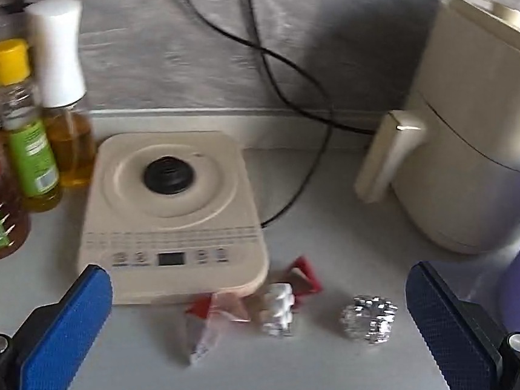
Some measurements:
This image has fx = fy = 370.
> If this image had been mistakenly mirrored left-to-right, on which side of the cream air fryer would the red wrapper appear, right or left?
right
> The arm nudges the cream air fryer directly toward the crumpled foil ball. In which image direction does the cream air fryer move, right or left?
left
